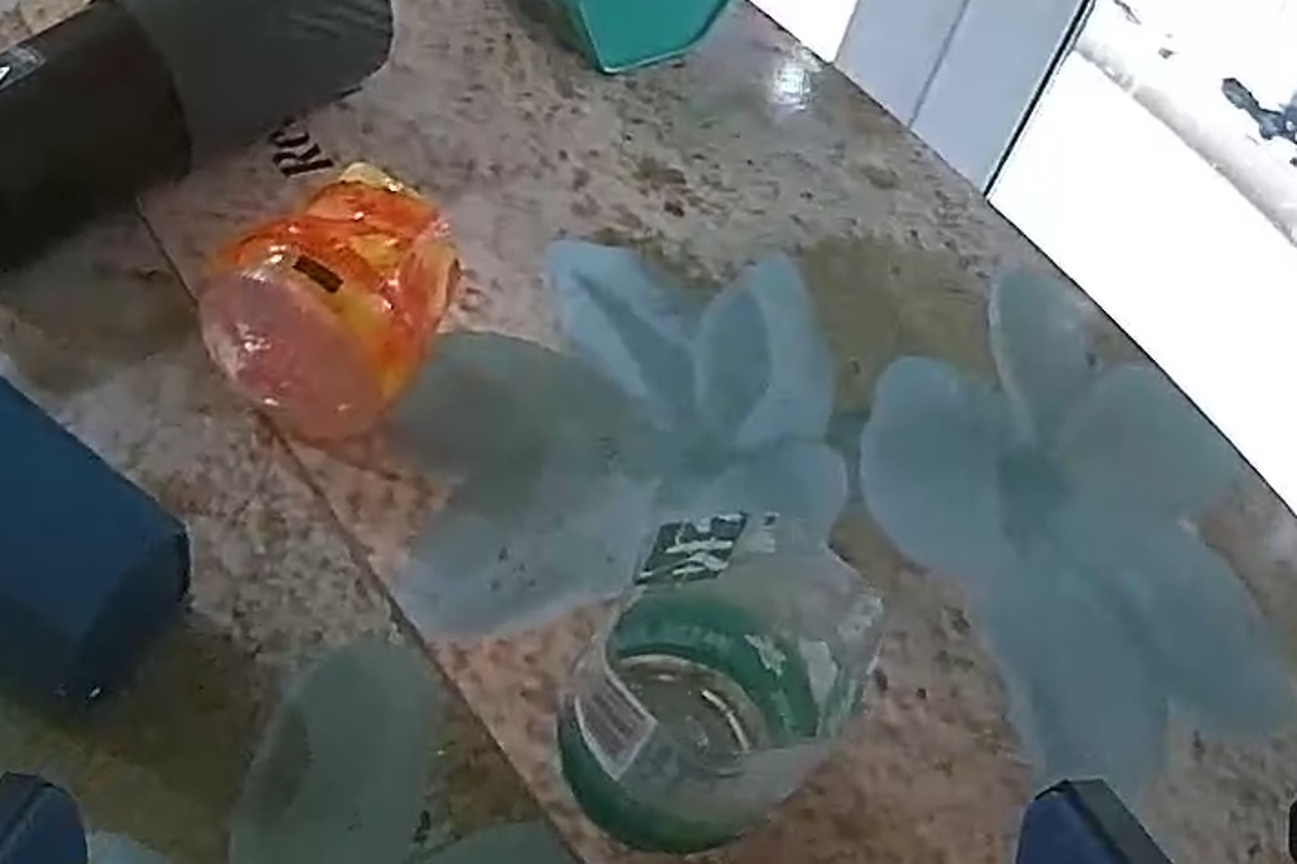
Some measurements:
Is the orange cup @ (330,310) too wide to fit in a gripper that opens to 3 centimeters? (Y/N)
Y
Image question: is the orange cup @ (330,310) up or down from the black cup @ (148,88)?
down
